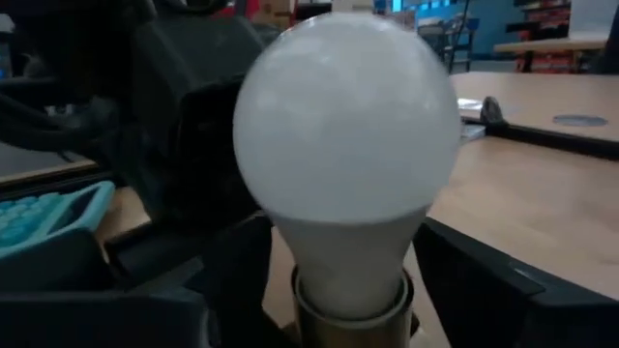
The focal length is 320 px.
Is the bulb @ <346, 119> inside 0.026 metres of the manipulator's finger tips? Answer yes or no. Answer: no
